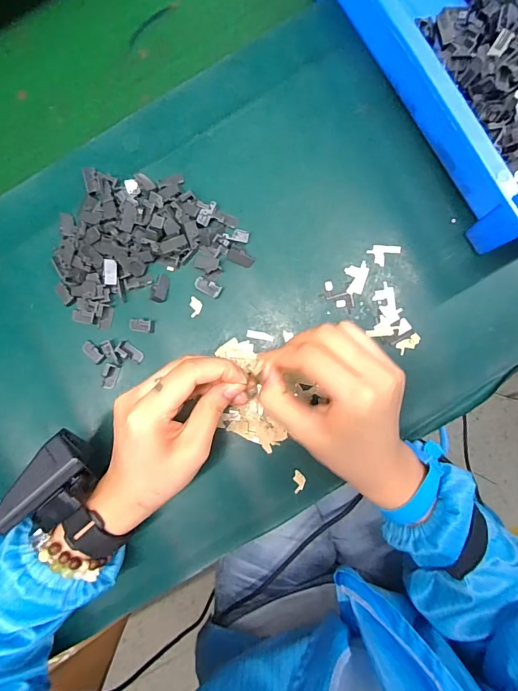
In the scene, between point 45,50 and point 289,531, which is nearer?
point 45,50

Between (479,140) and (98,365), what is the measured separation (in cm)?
32.6

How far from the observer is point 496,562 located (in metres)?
0.316

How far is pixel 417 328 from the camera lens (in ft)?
1.084

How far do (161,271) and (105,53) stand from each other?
8.16 inches

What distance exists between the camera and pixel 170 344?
33.7 cm

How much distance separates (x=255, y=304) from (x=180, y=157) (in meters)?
0.140

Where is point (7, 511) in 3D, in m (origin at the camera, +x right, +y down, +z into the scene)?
(-0.166, 0.109, 0.264)

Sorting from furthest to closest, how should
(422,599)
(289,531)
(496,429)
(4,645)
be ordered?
(496,429), (289,531), (422,599), (4,645)

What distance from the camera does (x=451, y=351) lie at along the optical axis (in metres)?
0.328

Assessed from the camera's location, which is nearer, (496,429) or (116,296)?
(116,296)

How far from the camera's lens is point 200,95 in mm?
342

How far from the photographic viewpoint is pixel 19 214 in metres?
0.345

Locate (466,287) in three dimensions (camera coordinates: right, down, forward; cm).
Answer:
(17.3, -4.8, 33.3)

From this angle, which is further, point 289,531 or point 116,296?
point 289,531

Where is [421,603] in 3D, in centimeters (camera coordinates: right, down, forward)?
(13.6, 21.5, 33.4)

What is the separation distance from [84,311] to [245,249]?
0.143 meters

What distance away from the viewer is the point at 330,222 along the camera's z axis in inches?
13.35

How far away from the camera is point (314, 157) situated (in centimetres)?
34.0

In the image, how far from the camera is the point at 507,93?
29.6 cm

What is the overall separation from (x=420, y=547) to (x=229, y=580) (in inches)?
11.35

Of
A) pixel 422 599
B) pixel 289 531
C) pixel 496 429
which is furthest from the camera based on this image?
pixel 496 429

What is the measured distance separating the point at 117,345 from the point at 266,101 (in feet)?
0.791
